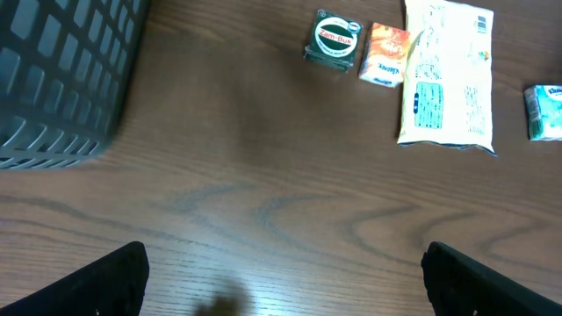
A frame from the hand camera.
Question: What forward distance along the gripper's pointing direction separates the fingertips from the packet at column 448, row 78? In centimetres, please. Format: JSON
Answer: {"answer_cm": 30.1}

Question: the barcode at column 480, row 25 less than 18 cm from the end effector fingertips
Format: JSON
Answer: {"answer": false}

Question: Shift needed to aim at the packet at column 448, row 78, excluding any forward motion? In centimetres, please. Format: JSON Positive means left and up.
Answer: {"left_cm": -21.2, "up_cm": 0.5}

